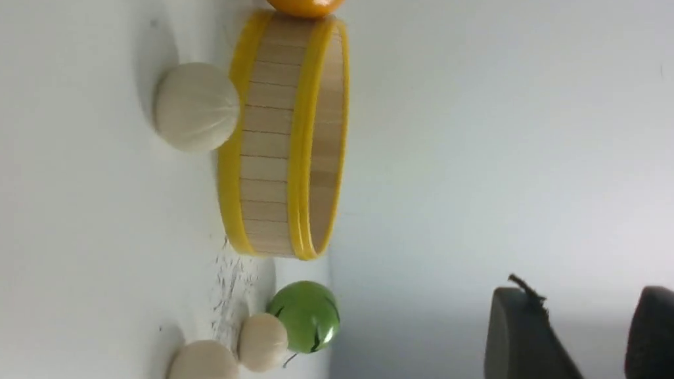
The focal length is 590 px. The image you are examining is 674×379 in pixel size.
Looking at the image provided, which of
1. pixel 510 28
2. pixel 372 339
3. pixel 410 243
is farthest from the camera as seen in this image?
pixel 372 339

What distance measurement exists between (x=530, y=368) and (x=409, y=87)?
0.78m

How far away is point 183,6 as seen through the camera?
0.34 meters

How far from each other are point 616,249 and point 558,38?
381 mm

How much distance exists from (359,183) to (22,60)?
29.30 inches

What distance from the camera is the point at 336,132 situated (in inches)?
25.22

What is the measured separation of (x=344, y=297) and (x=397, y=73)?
442 mm

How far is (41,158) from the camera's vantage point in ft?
0.74

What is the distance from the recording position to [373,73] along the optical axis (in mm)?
832

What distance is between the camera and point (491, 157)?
88.3cm

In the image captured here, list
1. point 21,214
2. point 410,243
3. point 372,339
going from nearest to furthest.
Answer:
point 21,214, point 410,243, point 372,339

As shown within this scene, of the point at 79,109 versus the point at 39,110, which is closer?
the point at 39,110

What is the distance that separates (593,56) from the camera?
0.78 m

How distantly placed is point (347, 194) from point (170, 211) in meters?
0.60

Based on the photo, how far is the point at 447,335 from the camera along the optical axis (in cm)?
110.3

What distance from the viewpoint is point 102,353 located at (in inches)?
11.43

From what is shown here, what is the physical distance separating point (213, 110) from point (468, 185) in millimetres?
651

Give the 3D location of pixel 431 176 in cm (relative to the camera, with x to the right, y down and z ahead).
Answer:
(14.7, -2.0, 91.4)

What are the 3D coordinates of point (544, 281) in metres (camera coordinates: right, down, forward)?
(0.353, 0.157, 1.004)

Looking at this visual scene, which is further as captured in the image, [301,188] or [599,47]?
[599,47]

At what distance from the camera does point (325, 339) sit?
0.62 metres

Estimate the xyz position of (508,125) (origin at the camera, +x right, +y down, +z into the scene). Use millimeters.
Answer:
(248, -92, 851)

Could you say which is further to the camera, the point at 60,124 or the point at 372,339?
the point at 372,339
